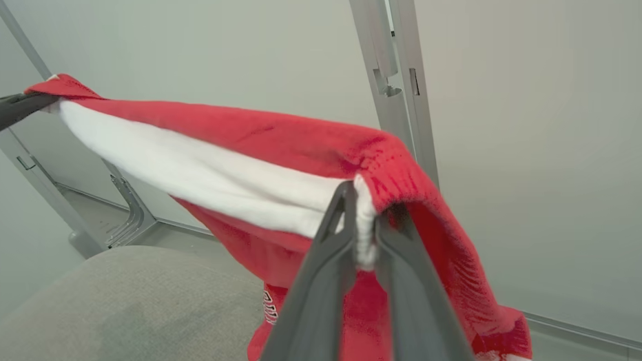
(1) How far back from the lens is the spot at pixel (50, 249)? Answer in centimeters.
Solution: 89.2 cm.
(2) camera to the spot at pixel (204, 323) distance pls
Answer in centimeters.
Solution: 36.6 cm.
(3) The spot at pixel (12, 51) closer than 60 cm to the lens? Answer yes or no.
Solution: No.
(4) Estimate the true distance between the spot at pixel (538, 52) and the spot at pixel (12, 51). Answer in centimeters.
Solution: 124.7 cm.
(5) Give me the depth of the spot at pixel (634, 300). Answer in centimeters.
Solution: 40.0 cm.
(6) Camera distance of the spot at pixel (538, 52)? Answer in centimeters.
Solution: 30.5 cm.
